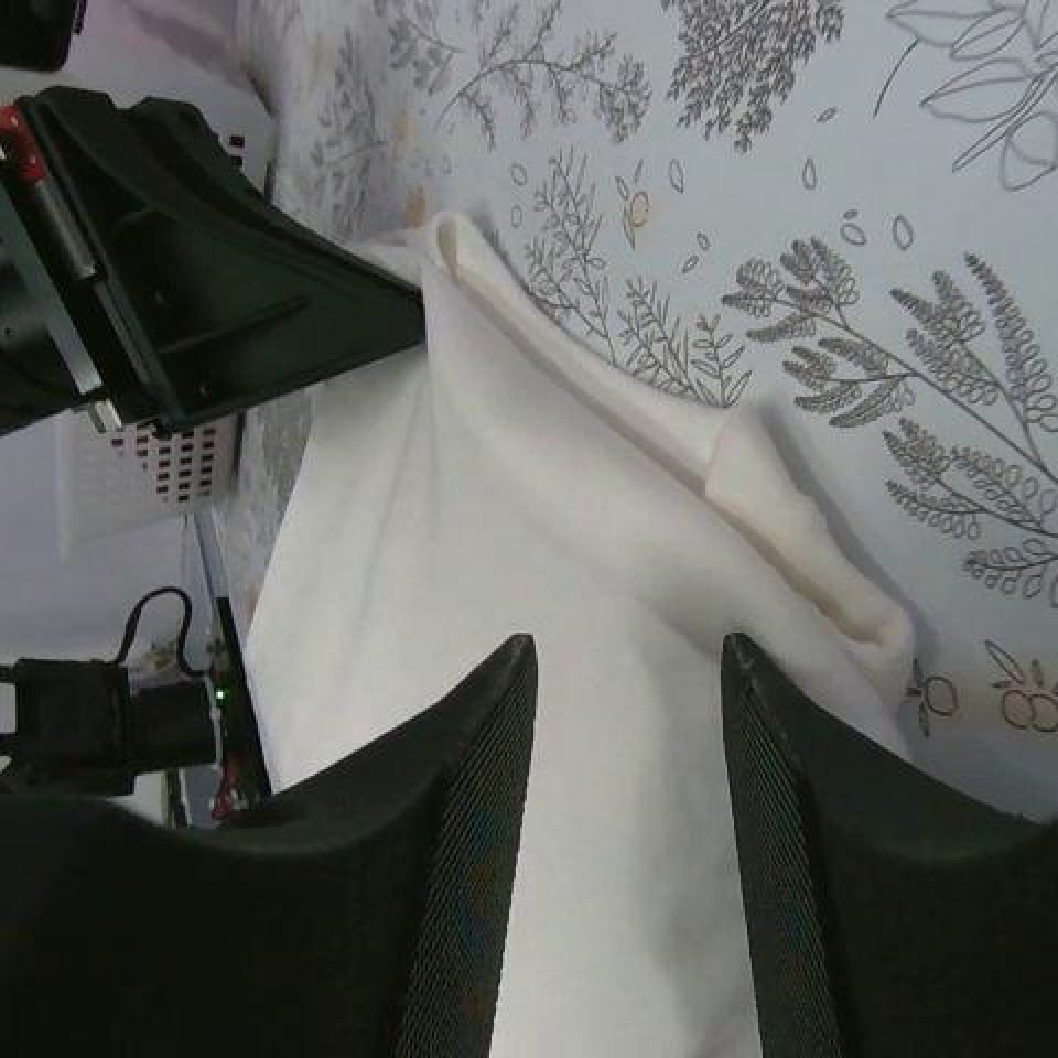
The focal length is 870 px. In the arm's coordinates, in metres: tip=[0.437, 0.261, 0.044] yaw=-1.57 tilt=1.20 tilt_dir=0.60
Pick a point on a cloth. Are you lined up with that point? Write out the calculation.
Cloth: at (499, 486)
Spot straight below the gripper: (699, 644)
Gap right in the image ≈ -0.071 m
Gap up in the image ≈ 0.032 m
Image right, in the arm's axes = (cos(yaw), sin(yaw)) = (cos(-1.57), sin(-1.57)) = (0.001, -1.000)
Image up, in the arm's axes = (-sin(yaw), cos(yaw)) = (1.000, 0.001)
Move = gap right * image right + gap up * image up = -0.071 * (0.001, -1.000) + 0.032 * (1.000, 0.001) = (0.032, 0.071) m
Goal = tip + move = (0.437, 0.261) + (0.032, 0.071) = (0.469, 0.332) m
Length of the move = sqrt(0.032^2 + 0.071^2) = 0.078 m
Lined up (within 0.02 m)? 0.078 >= 0.02, so no
